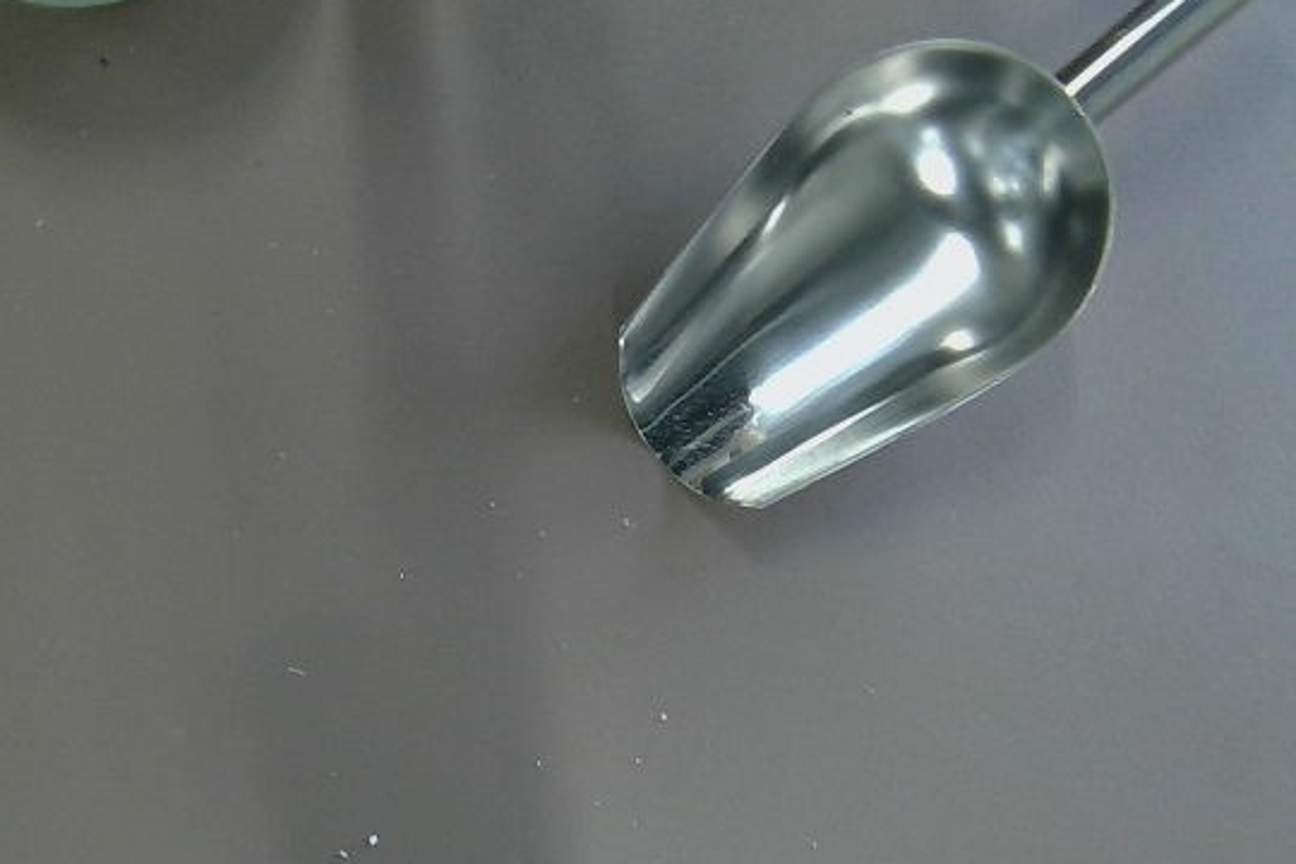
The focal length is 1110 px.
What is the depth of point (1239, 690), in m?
0.337
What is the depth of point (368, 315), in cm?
36.3
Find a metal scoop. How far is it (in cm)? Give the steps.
Position in the image: (865, 274)
Edges: (826, 92), (1062, 328)
Span in pixels = √((1062 - 826)² + (328 - 92)²) = 334 px
Real span ≈ 9.4 cm
Depth = focal length · real span / span in pixels = 1110 · 9.4 / 334 = 31.2 cm
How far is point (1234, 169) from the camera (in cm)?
34.0
